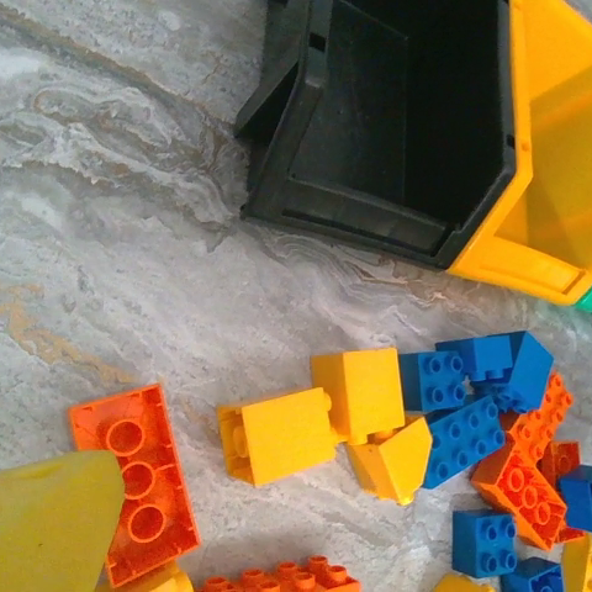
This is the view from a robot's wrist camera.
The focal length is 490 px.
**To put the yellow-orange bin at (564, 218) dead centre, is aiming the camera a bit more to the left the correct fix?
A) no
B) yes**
A) no

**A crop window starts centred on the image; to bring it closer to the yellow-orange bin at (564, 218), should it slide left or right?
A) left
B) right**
B) right

